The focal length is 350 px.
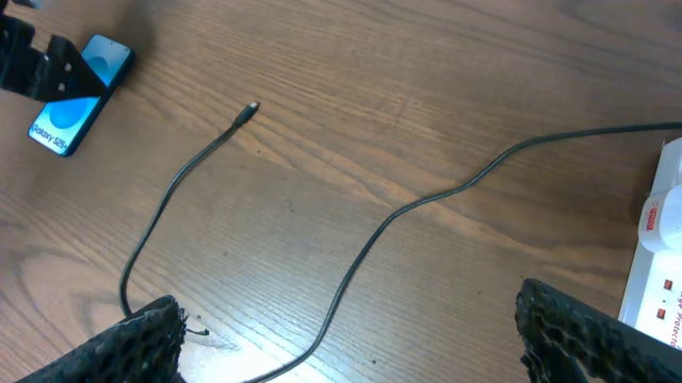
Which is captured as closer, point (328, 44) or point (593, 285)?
point (593, 285)

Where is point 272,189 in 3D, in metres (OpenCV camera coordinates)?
(-0.067, 0.000, 0.354)

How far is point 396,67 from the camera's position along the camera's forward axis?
0.361m

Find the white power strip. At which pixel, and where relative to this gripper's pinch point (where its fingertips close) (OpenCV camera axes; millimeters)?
[664,287], offset (240, 37, 157)

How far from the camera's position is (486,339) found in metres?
0.286

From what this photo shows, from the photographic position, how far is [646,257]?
10.47 inches

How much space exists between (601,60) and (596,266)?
194mm

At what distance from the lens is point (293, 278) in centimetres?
32.9

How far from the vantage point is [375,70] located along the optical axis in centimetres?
36.5

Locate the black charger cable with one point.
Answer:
(396,213)

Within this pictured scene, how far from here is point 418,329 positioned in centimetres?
29.8

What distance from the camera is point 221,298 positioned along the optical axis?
337 millimetres

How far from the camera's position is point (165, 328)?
0.087 m

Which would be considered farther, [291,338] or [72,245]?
[72,245]

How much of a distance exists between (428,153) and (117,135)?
358 mm

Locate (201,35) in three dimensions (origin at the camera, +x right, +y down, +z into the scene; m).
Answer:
(-0.166, -0.188, 0.420)

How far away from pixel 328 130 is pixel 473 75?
0.155m

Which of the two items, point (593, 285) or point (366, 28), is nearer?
point (593, 285)

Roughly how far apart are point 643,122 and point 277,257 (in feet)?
1.163
